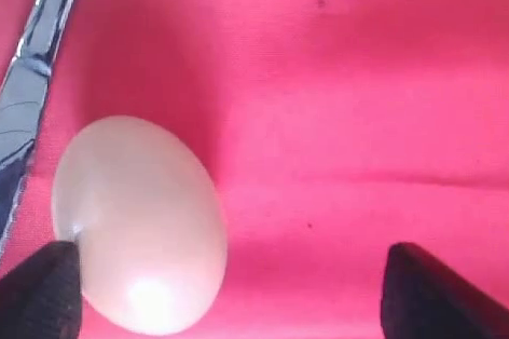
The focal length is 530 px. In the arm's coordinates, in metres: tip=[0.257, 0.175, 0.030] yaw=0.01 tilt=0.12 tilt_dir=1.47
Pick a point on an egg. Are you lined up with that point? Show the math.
Egg: at (139, 225)
Going straight down, the gripper lands at: (233, 236)
Offset right in the picture ≈ -0.023 m
Offset up in the picture ≈ 0.009 m
Picture right, in the arm's axes = (cos(yaw), sin(yaw)) = (cos(0.01), sin(0.01)) = (1.000, 0.010)
Picture up, in the arm's axes = (-sin(yaw), cos(yaw)) = (-0.010, 1.000)
Move = offset right × picture right + offset up × picture up = -0.023 × (1.000, 0.010) + 0.009 × (-0.010, 1.000) = (-0.023, 0.009) m
Target = tip + move = (0.257, 0.175) + (-0.023, 0.009) = (0.234, 0.184) m
Length of the move = √((-0.023)² + 0.009²) = 0.025 m
Lined up (within 0.02 m)? 0.025 ≥ 0.02, so no
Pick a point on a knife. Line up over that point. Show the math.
Knife: at (16, 121)
Going straight down, the gripper lands at: (233, 236)
Offset right in the picture ≈ -0.062 m
Offset up in the picture ≈ 0.027 m
Picture right, in the arm's axes = (cos(yaw), sin(yaw)) = (cos(0.01), sin(0.01)) = (1.000, 0.010)
Picture up, in the arm's axes = (-sin(yaw), cos(yaw)) = (-0.010, 1.000)
Move = offset right × picture right + offset up × picture up = -0.062 × (1.000, 0.010) + 0.027 × (-0.010, 1.000) = (-0.062, 0.026) m
Target = tip + move = (0.257, 0.175) + (-0.062, 0.026) = (0.195, 0.201) m
Length of the move = √((-0.062)² + 0.026²) = 0.067 m
Lined up to begin with (within 0.02 m)? 0.067 ≥ 0.02, so no
